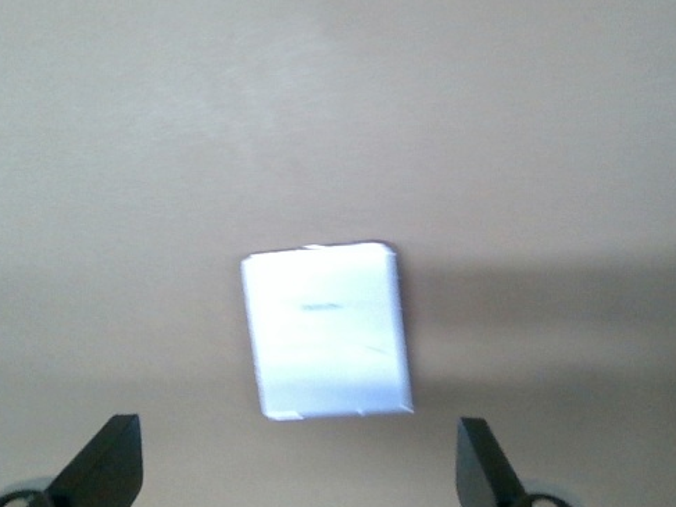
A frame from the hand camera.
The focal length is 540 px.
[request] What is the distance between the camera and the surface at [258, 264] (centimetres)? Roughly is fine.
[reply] 28 cm
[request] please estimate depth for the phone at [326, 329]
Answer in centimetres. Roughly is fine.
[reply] 27 cm
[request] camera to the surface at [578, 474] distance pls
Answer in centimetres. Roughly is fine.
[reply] 28 cm
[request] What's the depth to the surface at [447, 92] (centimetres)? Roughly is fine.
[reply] 26 cm
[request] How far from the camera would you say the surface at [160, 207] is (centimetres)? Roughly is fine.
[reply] 29 cm
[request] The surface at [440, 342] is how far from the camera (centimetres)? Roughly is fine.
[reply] 28 cm
